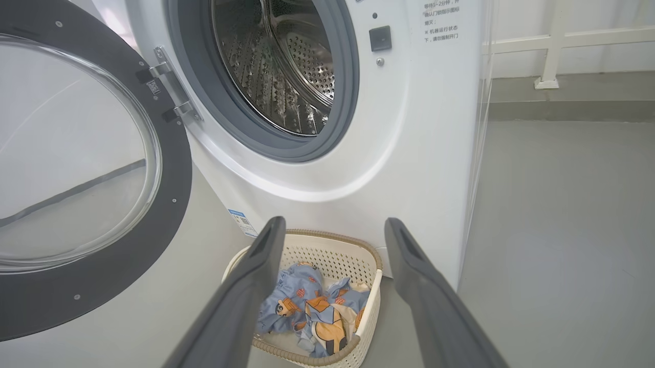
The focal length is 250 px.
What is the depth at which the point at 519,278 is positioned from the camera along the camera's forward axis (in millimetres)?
479

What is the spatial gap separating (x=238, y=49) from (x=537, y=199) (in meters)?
0.82

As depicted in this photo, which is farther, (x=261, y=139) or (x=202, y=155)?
(x=202, y=155)

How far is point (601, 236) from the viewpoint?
1.621 ft

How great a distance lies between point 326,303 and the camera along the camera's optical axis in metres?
0.44

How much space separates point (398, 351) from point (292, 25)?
0.78m

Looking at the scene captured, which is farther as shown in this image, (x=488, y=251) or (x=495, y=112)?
(x=495, y=112)

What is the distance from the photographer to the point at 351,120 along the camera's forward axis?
0.34 m

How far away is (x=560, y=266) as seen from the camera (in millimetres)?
474

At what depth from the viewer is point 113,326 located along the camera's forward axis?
660mm

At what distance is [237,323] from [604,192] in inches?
33.73

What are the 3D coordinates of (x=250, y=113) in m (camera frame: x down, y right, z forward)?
(-0.186, -0.153, 0.516)

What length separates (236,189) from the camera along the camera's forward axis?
591mm

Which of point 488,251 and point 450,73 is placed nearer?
point 450,73

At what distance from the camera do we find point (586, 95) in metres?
0.78

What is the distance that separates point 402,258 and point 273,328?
1.557 feet

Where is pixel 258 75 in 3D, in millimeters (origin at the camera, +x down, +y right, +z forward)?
(-339, -177, 660)

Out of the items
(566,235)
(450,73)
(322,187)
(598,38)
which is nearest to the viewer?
(450,73)

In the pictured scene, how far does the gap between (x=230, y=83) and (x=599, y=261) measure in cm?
79.9

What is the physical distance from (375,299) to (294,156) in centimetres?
27.2

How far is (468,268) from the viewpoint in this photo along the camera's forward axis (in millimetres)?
523

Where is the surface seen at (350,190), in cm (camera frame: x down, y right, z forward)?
(-2.2, 4.0, 40.6)

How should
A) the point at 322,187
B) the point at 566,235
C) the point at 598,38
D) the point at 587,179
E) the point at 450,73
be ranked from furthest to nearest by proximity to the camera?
the point at 598,38
the point at 587,179
the point at 566,235
the point at 322,187
the point at 450,73
